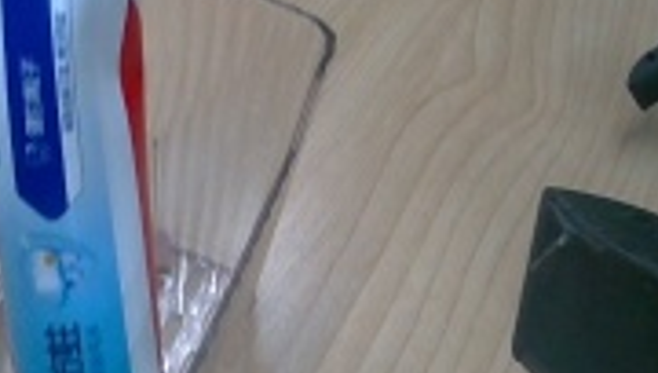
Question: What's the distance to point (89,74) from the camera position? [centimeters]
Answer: about 15.1 cm

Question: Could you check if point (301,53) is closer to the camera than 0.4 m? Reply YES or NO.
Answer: YES

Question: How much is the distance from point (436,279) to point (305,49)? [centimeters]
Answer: about 11.7 cm

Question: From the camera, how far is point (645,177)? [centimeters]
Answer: about 31.8 cm

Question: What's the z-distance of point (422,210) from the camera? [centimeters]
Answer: about 28.9 cm

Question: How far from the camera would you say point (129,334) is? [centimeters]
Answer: about 16.9 cm

